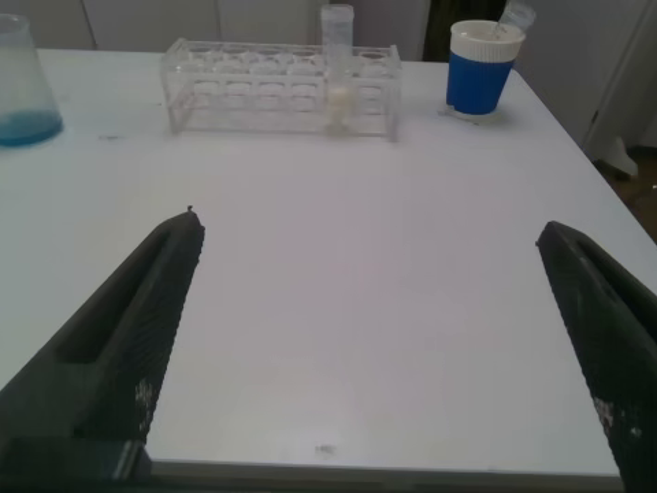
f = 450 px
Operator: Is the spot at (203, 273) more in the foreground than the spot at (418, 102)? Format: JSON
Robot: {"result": true}
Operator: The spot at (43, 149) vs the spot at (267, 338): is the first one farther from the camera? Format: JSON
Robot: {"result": true}
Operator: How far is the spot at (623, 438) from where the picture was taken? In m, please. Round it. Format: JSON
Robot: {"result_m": 0.08}
